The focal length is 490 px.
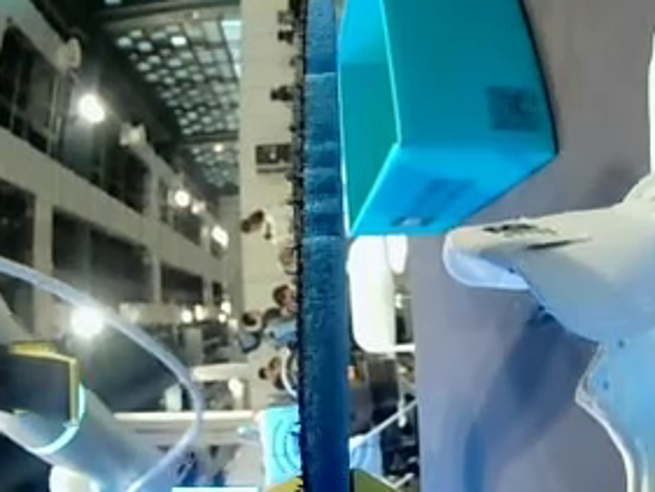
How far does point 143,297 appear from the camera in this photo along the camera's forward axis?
7.085 metres

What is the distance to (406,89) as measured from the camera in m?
0.377

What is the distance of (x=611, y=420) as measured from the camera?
0.165 metres

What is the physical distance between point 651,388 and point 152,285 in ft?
24.938

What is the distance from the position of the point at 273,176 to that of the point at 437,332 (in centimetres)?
628.9

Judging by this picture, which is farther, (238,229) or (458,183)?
(238,229)

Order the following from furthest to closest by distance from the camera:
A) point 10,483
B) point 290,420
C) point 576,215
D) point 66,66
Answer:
point 66,66
point 10,483
point 290,420
point 576,215

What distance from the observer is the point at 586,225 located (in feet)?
0.427

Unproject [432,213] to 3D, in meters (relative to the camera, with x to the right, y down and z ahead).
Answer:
(0.128, -0.041, 0.592)

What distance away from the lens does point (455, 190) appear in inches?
19.34

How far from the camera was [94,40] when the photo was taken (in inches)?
258.70

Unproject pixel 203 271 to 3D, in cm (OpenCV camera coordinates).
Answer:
(-189.2, 37.5, 735.3)

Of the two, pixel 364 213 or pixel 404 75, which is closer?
pixel 404 75

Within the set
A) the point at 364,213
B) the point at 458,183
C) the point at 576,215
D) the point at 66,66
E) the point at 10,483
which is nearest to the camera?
the point at 576,215

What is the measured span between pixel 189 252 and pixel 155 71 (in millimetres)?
2969

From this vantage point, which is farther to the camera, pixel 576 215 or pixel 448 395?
pixel 448 395

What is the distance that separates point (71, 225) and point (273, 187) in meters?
2.974

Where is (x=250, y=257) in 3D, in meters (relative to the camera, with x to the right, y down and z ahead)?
(-1.044, 0.152, 6.620)

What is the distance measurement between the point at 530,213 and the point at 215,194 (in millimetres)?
7330

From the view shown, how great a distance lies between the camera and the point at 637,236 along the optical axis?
126 millimetres

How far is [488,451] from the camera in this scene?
55.7cm

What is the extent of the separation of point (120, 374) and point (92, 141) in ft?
11.479

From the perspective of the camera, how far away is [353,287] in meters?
1.739
